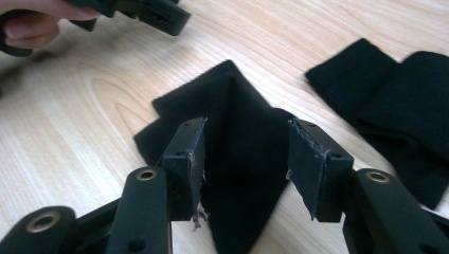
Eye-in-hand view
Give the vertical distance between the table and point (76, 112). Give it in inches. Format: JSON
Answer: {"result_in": 0.0}
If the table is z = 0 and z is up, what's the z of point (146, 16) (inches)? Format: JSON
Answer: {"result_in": 1.4}
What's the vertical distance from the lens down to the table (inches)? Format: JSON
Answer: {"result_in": 5.8}
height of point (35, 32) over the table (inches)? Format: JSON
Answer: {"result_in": 1.3}
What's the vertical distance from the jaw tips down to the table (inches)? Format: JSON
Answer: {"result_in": 1.8}
